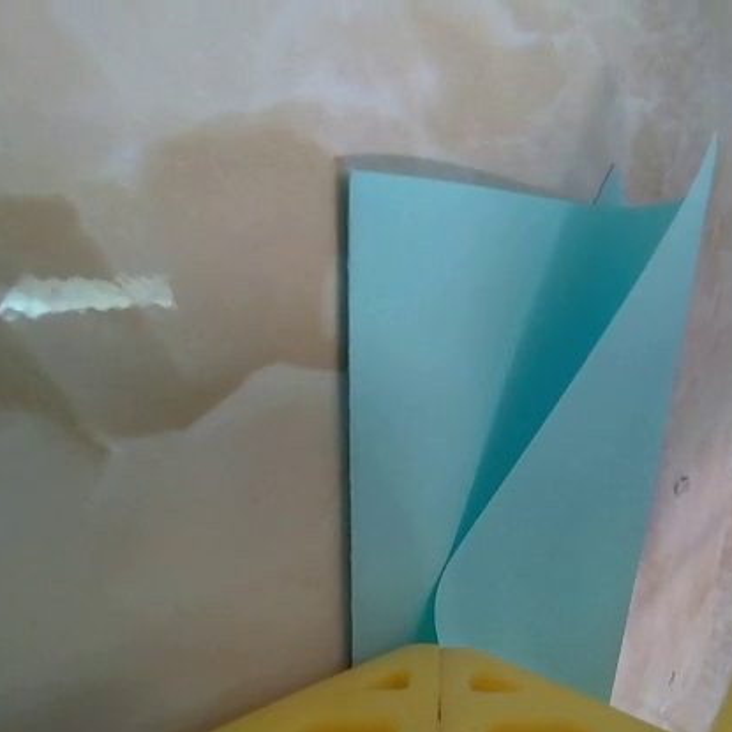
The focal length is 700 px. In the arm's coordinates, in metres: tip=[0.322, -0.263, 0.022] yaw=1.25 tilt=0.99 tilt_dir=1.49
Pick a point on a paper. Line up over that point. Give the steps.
Paper: pixel (519, 318)
Spot straight below the gripper: (440, 682)
Offset right in the image: about 0.023 m
Offset up in the image: about 0.047 m
Image right, in the arm's axes = (cos(yaw), sin(yaw)) = (cos(1.25), sin(1.25)) = (0.315, 0.949)
Image up, in the arm's axes = (-sin(yaw), cos(yaw)) = (-0.949, 0.315)
Move = offset right * image right + offset up * image up = 0.023 * (0.315, 0.949) + 0.047 * (-0.949, 0.315) = (-0.037, 0.037) m
Goal = tip + move = (0.322, -0.263) + (-0.037, 0.037) = (0.285, -0.226) m
Length of the move = sqrt((-0.037)^2 + 0.037^2) = 0.052 m
Lined up already (within 0.02 m)? 0.052 >= 0.02, so no
